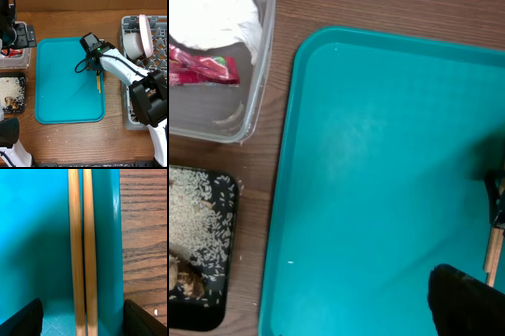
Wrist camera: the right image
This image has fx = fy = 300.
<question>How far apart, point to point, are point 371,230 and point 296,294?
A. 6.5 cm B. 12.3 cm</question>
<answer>B</answer>
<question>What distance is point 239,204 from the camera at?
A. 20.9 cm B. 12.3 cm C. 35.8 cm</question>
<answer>C</answer>
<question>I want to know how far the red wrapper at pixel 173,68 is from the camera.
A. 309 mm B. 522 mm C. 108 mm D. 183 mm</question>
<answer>A</answer>
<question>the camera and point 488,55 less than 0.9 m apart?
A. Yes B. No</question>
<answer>A</answer>
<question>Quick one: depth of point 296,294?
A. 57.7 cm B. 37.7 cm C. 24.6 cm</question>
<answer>B</answer>
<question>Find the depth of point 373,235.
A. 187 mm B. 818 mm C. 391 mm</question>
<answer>C</answer>
